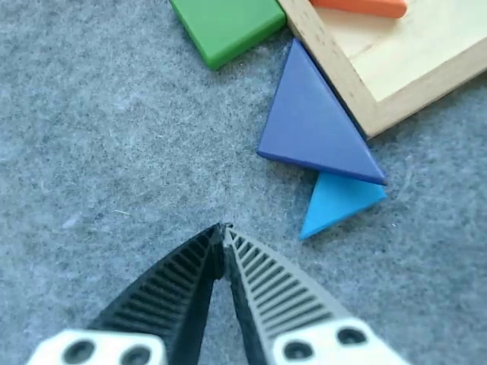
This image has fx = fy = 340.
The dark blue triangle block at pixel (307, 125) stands 2 centimeters high.
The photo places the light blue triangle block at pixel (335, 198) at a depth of 12 centimeters.
